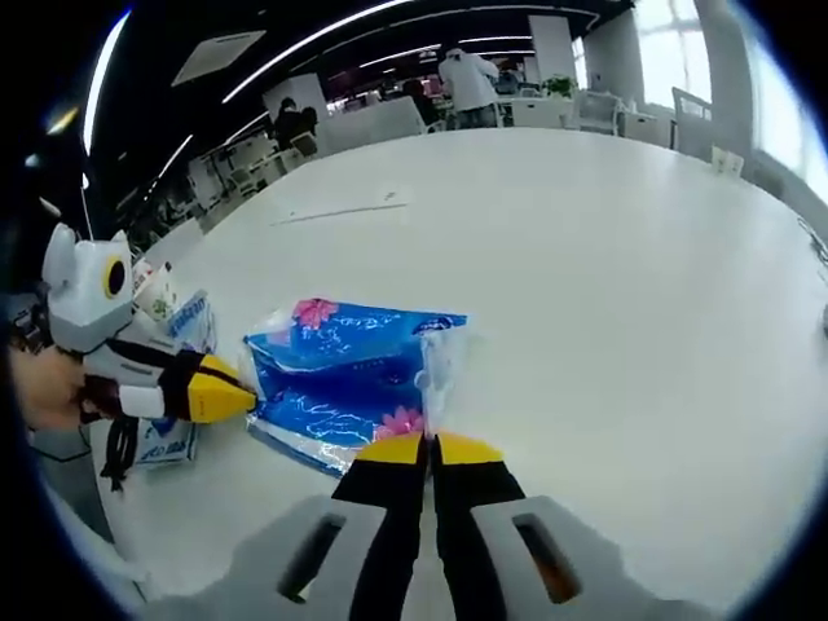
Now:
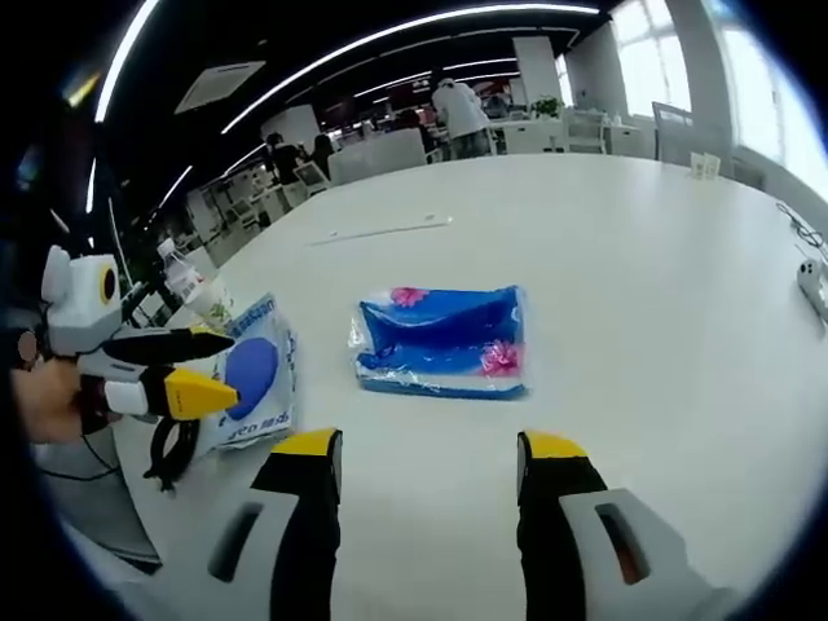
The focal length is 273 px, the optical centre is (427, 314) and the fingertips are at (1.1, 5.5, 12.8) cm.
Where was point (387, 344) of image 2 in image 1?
[278, 388]
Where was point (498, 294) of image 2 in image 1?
[402, 343]
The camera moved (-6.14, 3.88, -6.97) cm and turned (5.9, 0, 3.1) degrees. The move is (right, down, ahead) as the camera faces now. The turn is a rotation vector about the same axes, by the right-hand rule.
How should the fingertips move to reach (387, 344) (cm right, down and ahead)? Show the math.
Same point in image 1: (278, 388)
Lens distortion: too large to triangulate
Depth ≈ 22.1 cm
Right of the camera = (x - centre x) × depth / focal length = (387 - 427) × 22.1 / 273 = -3.2 cm
Down from the camera = (y - centre y) × depth / focal length = (344 - 314) × 22.1 / 273 = 2.4 cm
From the fingertips = (right, down, depth) - fingertips = (-3.2, 2.4, 22.1) - (1.1, 5.5, 12.8) = (-4.3, -3.1, 9.3) cm
Would the fingertips close on that exact spot? no
